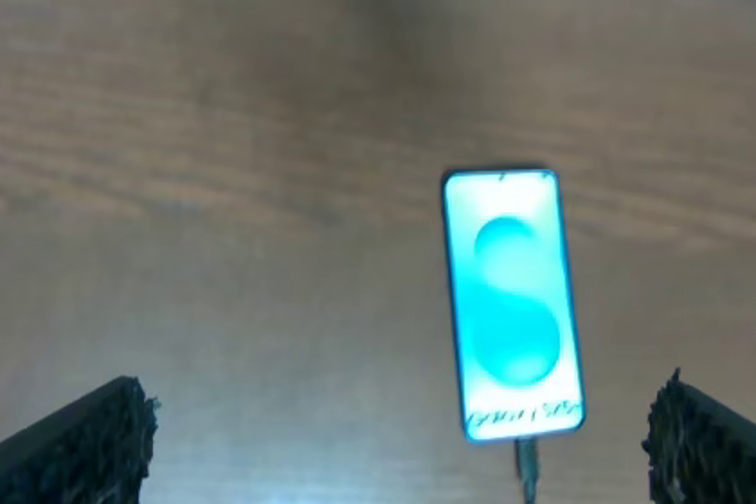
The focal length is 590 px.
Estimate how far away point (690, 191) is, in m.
0.398
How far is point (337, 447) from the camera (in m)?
0.322
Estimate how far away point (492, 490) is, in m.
0.335
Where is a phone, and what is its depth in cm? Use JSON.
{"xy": [515, 330], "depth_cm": 34.7}
